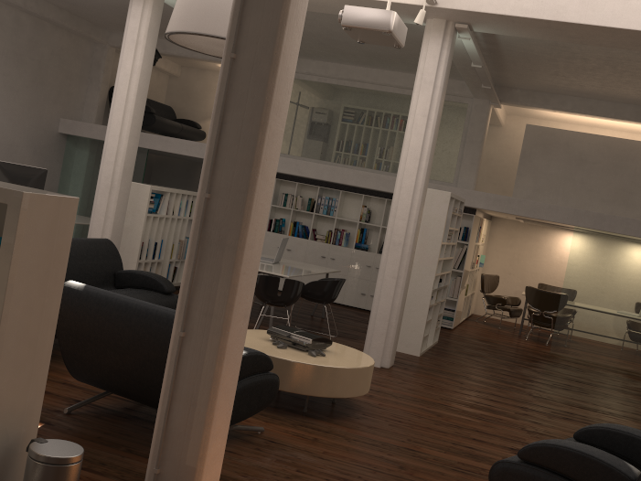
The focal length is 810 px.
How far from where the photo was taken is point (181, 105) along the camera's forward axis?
23.9 meters

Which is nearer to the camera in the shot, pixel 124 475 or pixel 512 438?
pixel 124 475

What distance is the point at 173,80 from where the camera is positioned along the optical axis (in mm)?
23963

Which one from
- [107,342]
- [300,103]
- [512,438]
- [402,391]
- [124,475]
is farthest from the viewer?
[300,103]

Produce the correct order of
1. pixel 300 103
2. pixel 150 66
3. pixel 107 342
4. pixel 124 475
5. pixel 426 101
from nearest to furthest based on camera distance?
1. pixel 124 475
2. pixel 107 342
3. pixel 426 101
4. pixel 150 66
5. pixel 300 103

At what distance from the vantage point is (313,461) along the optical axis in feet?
22.5

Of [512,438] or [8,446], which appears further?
[512,438]

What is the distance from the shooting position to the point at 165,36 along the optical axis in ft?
29.7

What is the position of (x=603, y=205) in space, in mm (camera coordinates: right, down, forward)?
(6080, -756, 17291)

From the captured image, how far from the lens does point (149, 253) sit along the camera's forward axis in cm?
1413

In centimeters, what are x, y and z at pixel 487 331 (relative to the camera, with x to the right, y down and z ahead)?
(376, 204, 1818)

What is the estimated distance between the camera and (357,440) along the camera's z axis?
7732 millimetres

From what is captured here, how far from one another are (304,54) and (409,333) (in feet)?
25.3

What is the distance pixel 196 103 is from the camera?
2374cm

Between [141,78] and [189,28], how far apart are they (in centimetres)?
458

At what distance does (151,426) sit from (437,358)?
23.5 ft

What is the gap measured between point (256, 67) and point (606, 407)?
862 centimetres

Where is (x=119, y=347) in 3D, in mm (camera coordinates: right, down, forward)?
(-1587, 840, 6438)

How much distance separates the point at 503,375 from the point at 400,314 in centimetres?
233

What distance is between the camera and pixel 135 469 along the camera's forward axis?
234 inches

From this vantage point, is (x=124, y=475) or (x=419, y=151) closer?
(x=124, y=475)

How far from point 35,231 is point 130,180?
28.3 feet

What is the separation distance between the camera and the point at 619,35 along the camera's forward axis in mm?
10404
